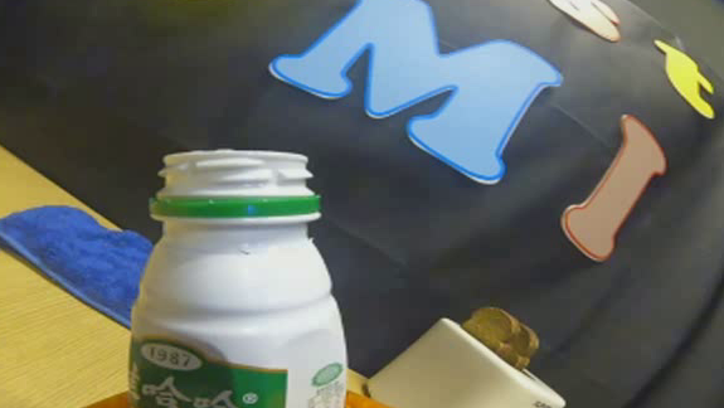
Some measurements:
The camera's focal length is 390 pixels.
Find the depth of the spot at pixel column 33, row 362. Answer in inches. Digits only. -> 5.7
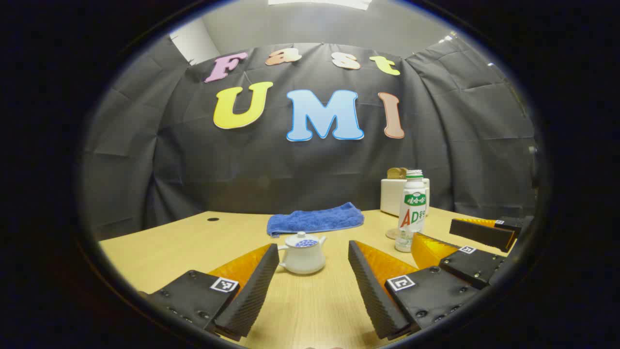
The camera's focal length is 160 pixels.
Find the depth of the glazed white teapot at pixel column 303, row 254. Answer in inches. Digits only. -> 9.7
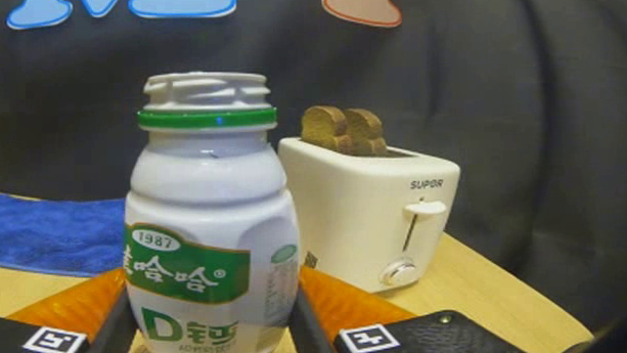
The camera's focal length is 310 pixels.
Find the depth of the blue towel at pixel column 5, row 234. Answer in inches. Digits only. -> 7.3
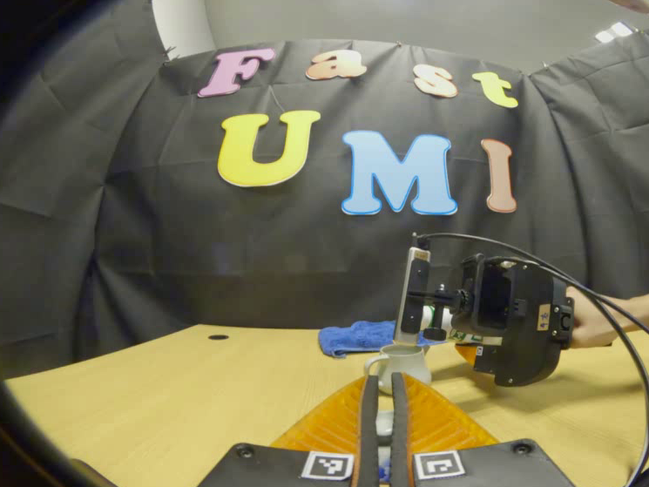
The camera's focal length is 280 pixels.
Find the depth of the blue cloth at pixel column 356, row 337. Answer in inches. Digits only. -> 23.3
